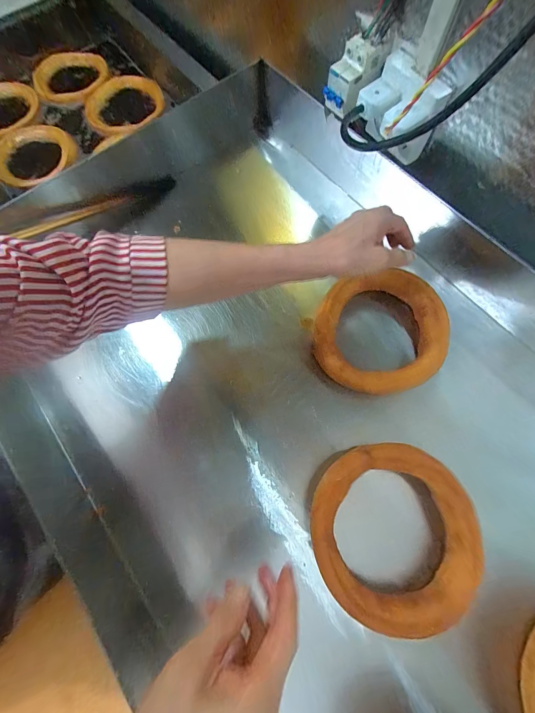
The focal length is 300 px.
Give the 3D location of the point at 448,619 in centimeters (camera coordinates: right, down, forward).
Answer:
(18.1, 26.2, 30.1)

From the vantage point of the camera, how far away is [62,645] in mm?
435

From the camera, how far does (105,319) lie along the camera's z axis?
0.956 ft

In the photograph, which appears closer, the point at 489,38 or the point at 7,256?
the point at 7,256

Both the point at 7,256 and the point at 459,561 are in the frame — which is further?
the point at 459,561

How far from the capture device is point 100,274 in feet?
0.854

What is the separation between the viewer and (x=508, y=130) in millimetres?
337

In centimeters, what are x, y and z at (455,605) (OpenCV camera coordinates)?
(18.9, 25.1, 30.4)

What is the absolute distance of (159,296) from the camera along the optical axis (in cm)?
29.4

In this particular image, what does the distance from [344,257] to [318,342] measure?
13.0 cm

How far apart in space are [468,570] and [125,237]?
476 millimetres

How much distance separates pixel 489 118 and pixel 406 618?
1.814ft

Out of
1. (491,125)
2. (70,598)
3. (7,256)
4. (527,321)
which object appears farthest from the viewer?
(70,598)

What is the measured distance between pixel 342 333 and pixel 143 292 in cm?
29.7

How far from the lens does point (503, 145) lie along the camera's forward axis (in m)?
0.348

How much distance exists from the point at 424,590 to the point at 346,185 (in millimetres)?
612

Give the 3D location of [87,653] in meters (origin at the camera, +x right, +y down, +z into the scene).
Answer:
(-0.261, 0.431, 0.437)

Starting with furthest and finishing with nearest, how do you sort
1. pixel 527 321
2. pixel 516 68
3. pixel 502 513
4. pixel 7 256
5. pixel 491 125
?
pixel 502 513 → pixel 527 321 → pixel 491 125 → pixel 516 68 → pixel 7 256

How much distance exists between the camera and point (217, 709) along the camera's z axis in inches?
6.71

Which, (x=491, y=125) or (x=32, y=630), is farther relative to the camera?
(x=32, y=630)

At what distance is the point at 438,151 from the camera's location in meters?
0.401

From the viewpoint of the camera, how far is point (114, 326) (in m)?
0.308
